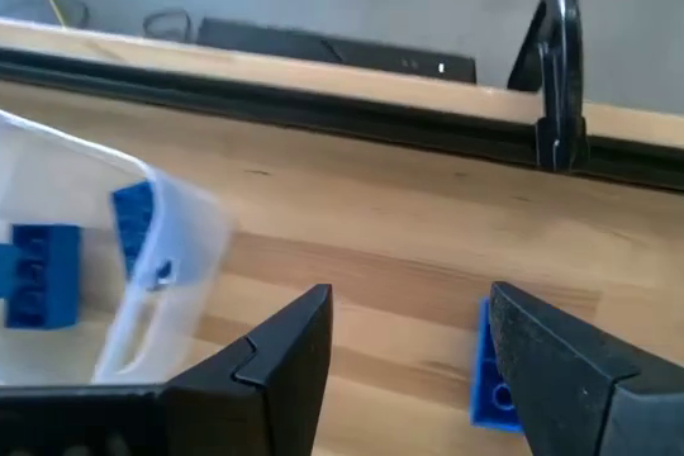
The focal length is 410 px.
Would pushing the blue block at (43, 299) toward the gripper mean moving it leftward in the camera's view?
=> no
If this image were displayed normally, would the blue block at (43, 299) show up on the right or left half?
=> left
